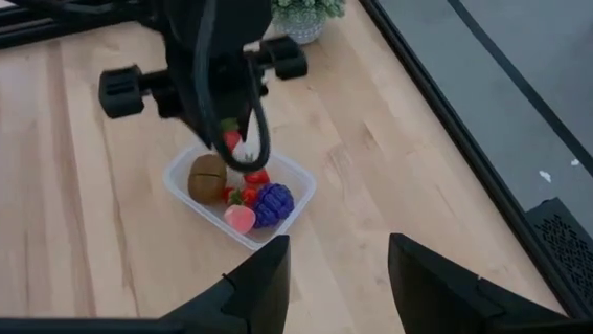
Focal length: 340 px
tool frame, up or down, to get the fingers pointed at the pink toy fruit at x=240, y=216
Down.
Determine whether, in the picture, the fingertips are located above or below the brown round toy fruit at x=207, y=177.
Below.
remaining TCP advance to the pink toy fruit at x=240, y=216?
Approximately 27.5 cm.
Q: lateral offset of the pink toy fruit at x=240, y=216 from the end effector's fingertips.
Left: 9.0 cm.
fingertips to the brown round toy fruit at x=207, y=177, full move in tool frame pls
Left: 13.5 cm, then down: 7.8 cm, then forward: 30.9 cm.
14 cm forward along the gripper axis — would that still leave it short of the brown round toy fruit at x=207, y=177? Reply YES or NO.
YES.
